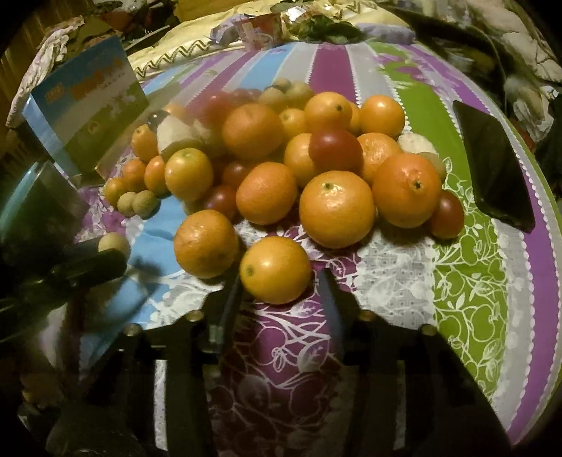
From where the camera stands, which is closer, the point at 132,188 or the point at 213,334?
the point at 213,334

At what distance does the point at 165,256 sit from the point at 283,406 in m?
0.132

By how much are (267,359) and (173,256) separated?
101mm

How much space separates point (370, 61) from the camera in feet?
0.813

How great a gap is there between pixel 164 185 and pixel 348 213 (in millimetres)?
160

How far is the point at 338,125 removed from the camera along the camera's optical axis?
4.93 inches

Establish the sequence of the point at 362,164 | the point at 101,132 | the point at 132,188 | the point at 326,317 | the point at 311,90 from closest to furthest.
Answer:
the point at 326,317
the point at 362,164
the point at 311,90
the point at 132,188
the point at 101,132

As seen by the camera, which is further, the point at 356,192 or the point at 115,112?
the point at 115,112

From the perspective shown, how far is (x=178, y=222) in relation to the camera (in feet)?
0.546

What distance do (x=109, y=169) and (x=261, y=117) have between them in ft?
0.754

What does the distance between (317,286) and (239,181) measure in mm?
86

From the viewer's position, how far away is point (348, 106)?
121mm

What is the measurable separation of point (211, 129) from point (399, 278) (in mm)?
158

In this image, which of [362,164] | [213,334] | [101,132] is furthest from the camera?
[101,132]

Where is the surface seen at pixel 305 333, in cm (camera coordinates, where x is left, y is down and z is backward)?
(-1.5, 5.8, -10.3)

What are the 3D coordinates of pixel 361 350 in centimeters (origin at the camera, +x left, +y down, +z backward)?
(-3.0, 4.6, -6.4)

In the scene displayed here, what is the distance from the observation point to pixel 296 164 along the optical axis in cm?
13.6

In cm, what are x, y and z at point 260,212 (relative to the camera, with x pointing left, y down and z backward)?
(1.0, -0.7, -12.7)

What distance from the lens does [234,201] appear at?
0.141 metres

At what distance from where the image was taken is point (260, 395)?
3.33 inches

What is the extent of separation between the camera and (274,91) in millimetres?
153

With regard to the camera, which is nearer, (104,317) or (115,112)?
(104,317)

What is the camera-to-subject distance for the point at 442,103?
0.549 ft
